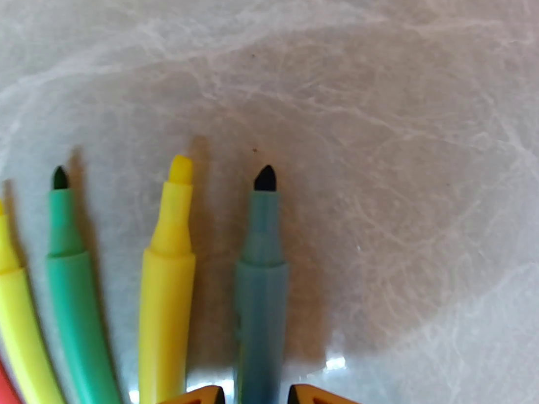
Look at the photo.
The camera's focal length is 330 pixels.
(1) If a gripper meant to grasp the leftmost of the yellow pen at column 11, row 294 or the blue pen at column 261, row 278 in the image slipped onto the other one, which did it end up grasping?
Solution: the blue pen
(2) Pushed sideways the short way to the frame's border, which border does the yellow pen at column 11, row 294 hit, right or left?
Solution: left
